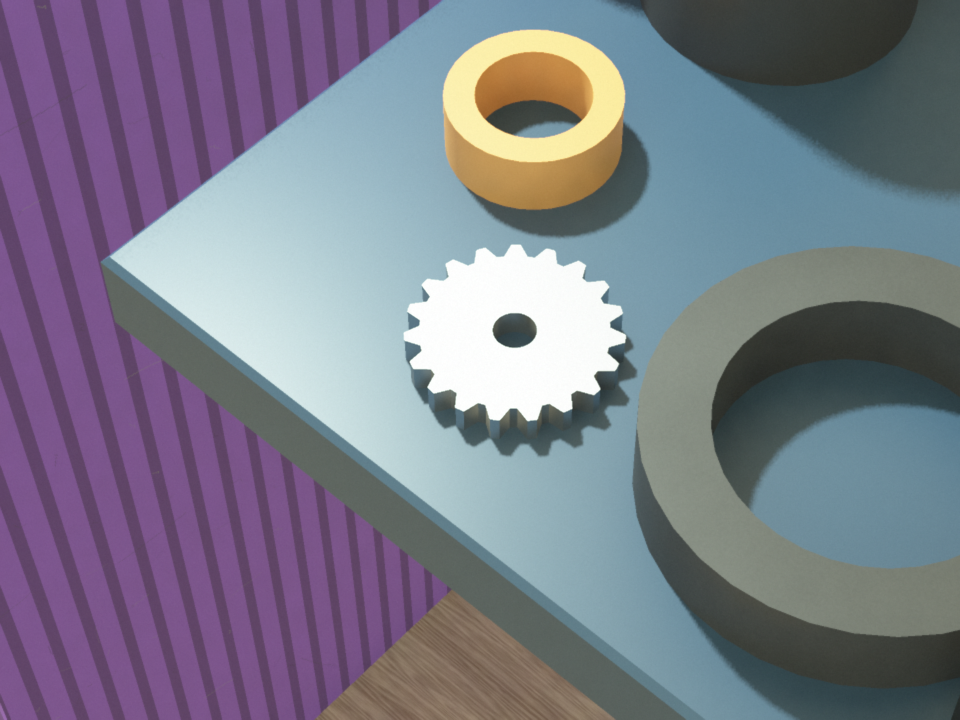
Input: Distance of the gear at column 503, row 374 from the lens?
Output: 0.523 m
Input: How far apart, point to point, are the point at column 56, row 6 and the point at column 888, row 41?
Output: 0.308 m
Input: What is the true 3D distance from the gear at column 503, row 374 to the point at column 947, row 280?
Output: 0.112 m
Input: Can you tell how far the point at column 912, row 366 is from the camera?
Output: 0.531 m
Input: Compute the depth of the point at column 947, row 280 in camera coordinates.
Output: 0.519 m
Input: Which is further off, the point at column 56, row 6 or the point at column 716, row 491?
Output: the point at column 56, row 6
Input: From the camera, how far is the point at column 888, row 41?
Output: 0.594 m
